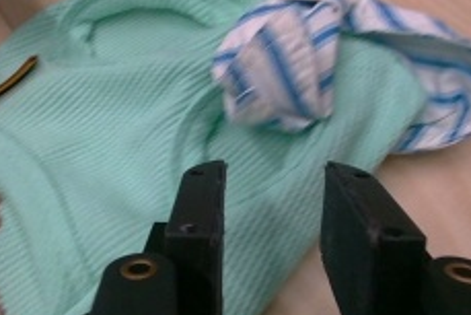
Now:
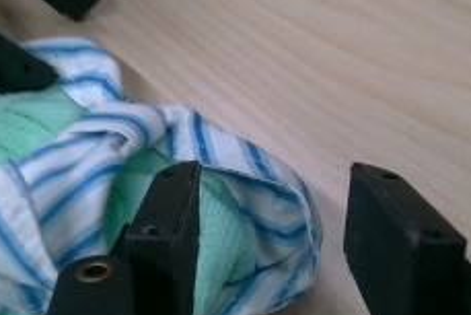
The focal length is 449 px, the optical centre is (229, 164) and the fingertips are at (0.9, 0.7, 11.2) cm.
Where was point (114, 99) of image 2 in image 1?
out of view
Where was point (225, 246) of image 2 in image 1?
[402, 105]
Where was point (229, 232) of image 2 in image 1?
[409, 92]
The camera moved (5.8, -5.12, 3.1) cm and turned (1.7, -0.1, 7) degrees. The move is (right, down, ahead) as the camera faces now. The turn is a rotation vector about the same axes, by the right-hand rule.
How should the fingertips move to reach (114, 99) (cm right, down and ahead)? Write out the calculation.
Match in image 1: out of view, so can't triangulate
Estimated depth ≈ 16.1 cm
Right of the camera = (x − centre x) × depth ÷ focal length = (114 − 229) × 16.1 ÷ 449 = -4.1 cm
Down from the camera = (y − centre y) × depth ÷ focal length = (99 − 164) × 16.1 ÷ 449 = -2.3 cm
From the fingertips = (right, down, depth) − fingertips = (-4.1, -2.3, 16.1) − (0.9, 0.7, 11.2) = (-5.0, -3.0, 4.9) cm
Between the fingers? no
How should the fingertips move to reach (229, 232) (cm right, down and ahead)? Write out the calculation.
Match in image 1: (409, 92)
Lens distortion: small
Corrected for the turn = (409, 92) rotated by (-1.7, 0.1, -7) degrees = (400, 84)
Shift in x = 400 − 229 = 171 px
Pixels from centre = 400 − 229 = 171 px
Depth = (focal length × move right − pixels from centre × move ahead) ÷ shift = (449 × 5.8 − 171 × 3.1) ÷ 171 = (2604.2 − 530.1) ÷ 171 = 2074.1 ÷ 171 = 12.1 cm
Right of the camera = (x − centre x) × depth ÷ focal length = (229 − 229) × 12.1 ÷ 449 = 0.0 cm
Down from the camera = (y − centre y) × depth ÷ focal length = (232 − 164) × 12.1 ÷ 449 = 1.8 cm
From the fingertips = (right, down, depth) − fingertips = (0.0, 1.8, 12.1) − (0.9, 0.7, 11.2) = (-0.9, 1.1, 0.9) cm
Between the fingers? maybe
